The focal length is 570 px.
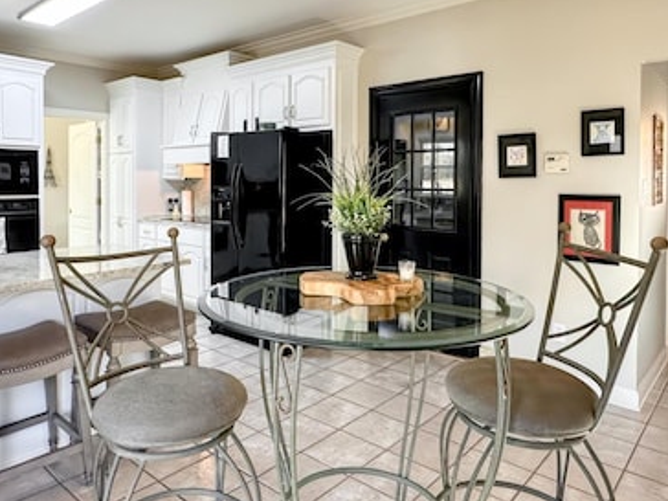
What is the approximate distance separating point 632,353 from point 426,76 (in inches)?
91.7

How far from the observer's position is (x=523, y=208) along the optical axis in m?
3.91

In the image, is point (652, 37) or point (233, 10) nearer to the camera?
point (652, 37)

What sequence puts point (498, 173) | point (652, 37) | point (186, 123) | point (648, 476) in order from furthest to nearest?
point (186, 123), point (498, 173), point (652, 37), point (648, 476)

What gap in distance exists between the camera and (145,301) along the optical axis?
284 centimetres

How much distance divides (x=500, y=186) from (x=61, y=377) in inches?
118

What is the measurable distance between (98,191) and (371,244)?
535 cm

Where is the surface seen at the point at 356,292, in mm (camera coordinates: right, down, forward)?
(70, 140, 1879)

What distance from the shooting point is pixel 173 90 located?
592cm

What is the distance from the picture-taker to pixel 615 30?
349cm

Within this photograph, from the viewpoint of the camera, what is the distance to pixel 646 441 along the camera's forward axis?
10.0 ft

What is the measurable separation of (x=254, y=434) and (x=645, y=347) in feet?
8.32

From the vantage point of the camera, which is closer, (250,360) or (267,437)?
(267,437)

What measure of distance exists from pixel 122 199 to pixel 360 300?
4.97 meters

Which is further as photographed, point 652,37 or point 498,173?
point 498,173

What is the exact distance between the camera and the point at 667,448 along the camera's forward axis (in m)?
2.97

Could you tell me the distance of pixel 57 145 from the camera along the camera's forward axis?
7.42 meters

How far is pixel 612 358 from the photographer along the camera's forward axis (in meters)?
1.61

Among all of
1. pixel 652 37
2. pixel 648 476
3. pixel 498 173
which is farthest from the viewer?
pixel 498 173

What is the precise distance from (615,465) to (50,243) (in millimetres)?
2663

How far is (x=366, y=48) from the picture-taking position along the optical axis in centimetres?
464

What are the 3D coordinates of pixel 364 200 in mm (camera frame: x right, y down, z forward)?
(100, -174, 2018)

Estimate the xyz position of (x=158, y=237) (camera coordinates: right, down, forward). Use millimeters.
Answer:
(-1840, -133, 5780)
